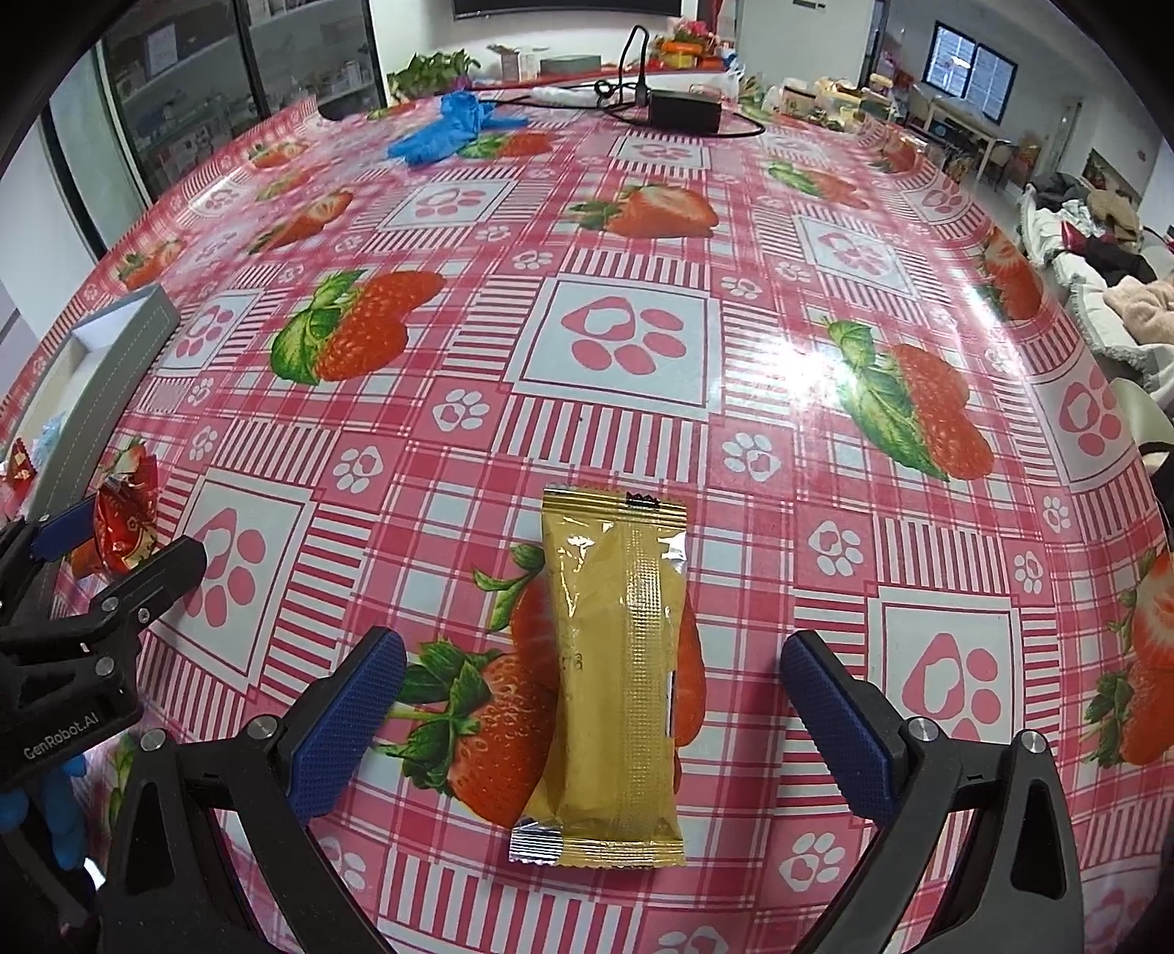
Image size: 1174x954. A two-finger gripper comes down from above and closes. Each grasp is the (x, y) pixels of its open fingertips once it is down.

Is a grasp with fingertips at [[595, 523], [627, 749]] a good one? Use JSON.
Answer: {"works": false, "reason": "too_narrow"}

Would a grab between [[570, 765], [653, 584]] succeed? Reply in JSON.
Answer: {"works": false, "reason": "too_narrow"}

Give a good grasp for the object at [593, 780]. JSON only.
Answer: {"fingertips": [[511, 666], [715, 674]]}

